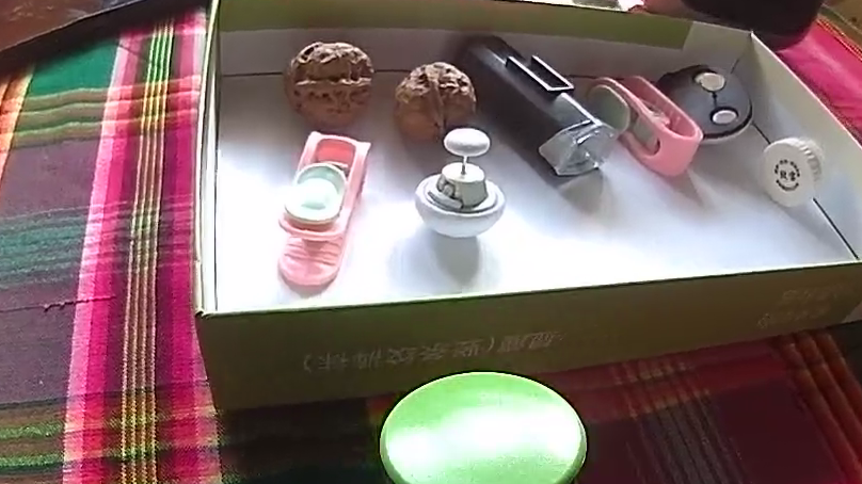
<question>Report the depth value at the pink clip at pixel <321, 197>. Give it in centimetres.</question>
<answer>16.3</answer>
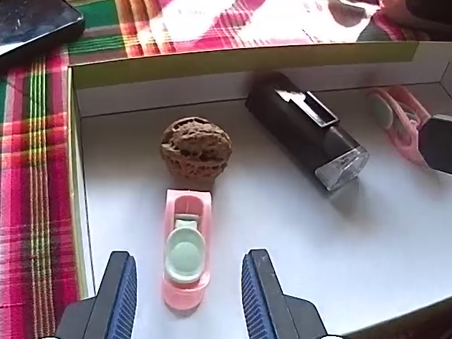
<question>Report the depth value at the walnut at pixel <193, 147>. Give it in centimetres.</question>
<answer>18.7</answer>
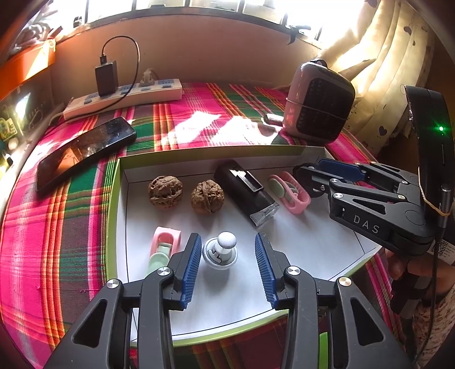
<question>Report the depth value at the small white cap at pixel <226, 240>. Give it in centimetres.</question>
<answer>10.6</answer>
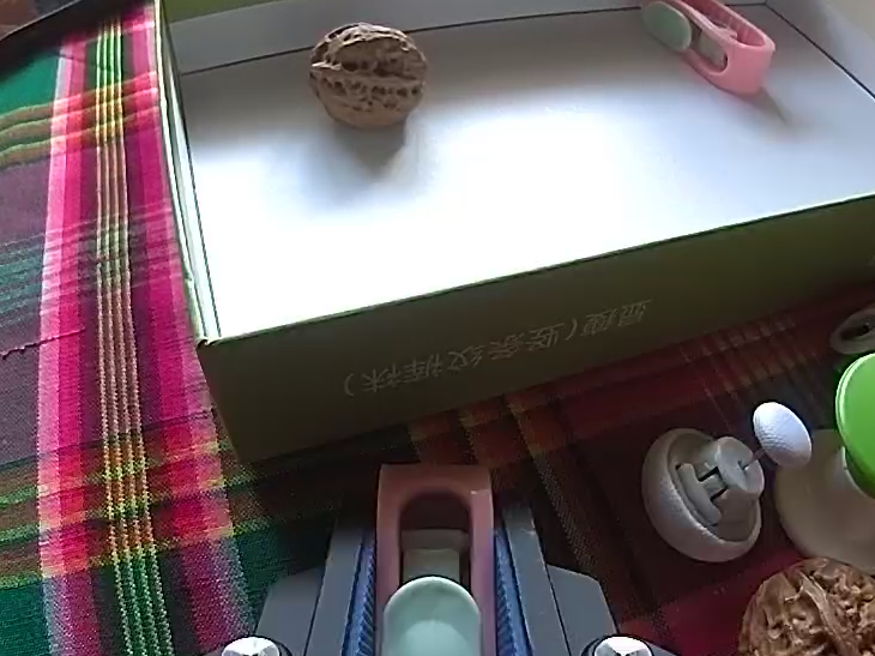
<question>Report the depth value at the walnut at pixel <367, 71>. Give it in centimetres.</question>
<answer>18.1</answer>
